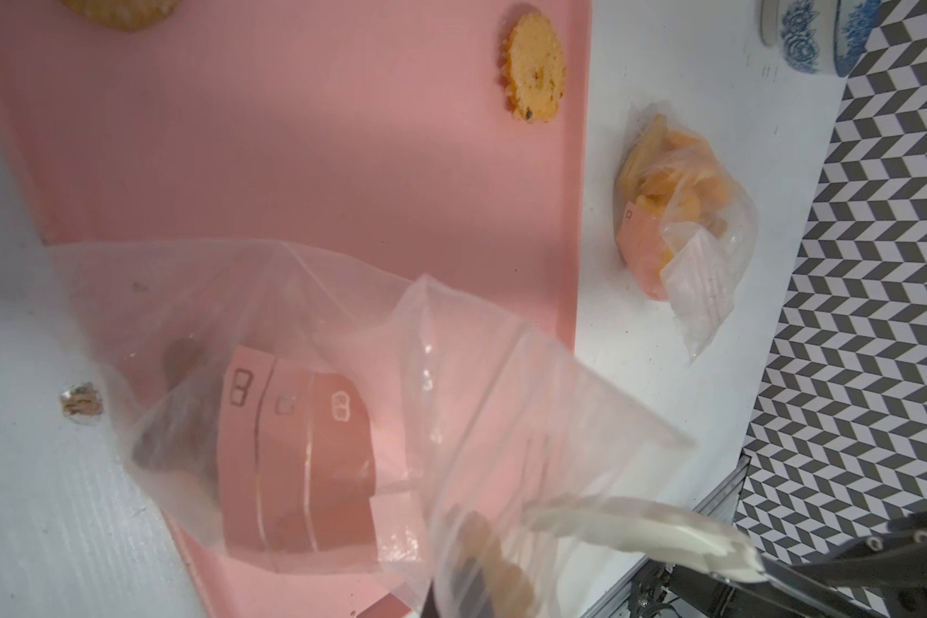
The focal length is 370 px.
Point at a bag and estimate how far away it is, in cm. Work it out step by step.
Position in the image: (688, 214)
Opposite edges: (629, 152), (733, 296)
Size in the image = √((733 - 629)² + (296 - 152)²) = 178 px
Actual size ≈ 11.1 cm
Depth = focal length · actual size / size in the image = 370 · 11.1 / 178 = 23.1 cm
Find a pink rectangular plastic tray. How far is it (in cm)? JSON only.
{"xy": [320, 123], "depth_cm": 13.9}
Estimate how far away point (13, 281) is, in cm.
10.3
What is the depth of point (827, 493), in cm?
61.3
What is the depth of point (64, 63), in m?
0.099
